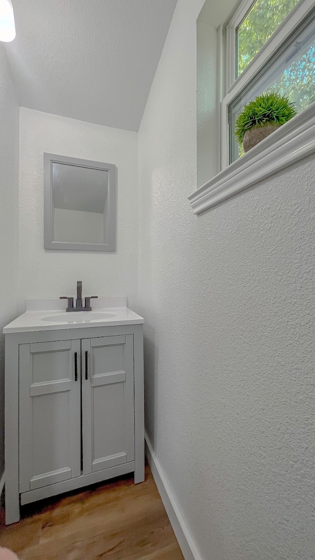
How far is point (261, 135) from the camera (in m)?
0.57
